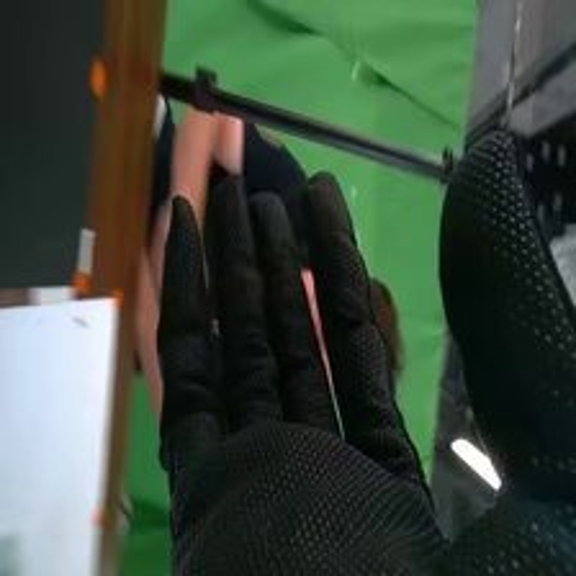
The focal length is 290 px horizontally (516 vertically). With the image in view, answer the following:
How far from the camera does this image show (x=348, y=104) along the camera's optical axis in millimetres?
1319

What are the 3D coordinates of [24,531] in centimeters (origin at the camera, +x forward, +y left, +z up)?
(23.2, 21.4, -11.1)

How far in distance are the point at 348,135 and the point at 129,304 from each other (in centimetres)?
32.7

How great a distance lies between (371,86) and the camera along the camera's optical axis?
1330 millimetres

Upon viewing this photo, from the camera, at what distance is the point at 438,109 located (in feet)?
4.46

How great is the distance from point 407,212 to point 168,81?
116.8 cm

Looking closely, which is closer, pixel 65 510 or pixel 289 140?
pixel 65 510

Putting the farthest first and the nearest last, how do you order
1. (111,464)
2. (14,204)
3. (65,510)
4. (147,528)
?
(147,528) > (111,464) > (65,510) > (14,204)

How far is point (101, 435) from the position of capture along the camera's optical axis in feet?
1.07

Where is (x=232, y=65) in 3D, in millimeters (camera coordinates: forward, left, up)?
(1289, 259, 552)

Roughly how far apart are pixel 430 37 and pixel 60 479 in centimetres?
160.9

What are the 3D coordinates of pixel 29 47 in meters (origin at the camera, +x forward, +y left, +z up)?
(0.197, 0.178, 0.092)

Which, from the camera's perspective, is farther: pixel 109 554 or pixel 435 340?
pixel 435 340

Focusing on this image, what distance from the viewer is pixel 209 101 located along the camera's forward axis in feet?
1.35

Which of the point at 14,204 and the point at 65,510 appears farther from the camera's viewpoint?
the point at 65,510

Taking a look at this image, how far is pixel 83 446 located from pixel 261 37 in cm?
123.4

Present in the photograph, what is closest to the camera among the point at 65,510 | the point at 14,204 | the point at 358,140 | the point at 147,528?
the point at 14,204

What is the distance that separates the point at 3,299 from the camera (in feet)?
0.64

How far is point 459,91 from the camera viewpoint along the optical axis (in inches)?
54.22

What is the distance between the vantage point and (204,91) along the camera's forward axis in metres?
0.41

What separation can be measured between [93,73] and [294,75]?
1139mm

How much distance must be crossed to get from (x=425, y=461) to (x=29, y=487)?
4.542ft

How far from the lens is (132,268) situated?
36.2cm
